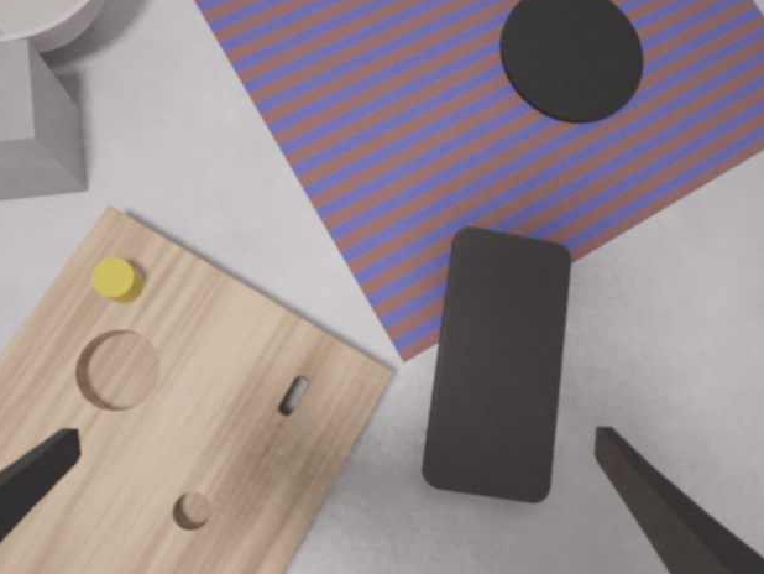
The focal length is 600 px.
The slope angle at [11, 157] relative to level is 90°.
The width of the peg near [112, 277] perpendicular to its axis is 0.018 m.
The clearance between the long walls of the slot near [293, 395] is 0.008 m.
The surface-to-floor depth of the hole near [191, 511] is 0.018 m.
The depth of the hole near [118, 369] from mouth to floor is 0.017 m.
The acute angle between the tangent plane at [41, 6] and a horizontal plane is 0°.
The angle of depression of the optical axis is 77°.
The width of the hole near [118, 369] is 0.039 m.
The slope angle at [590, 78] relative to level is 0°.
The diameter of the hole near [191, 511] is 0.017 m.
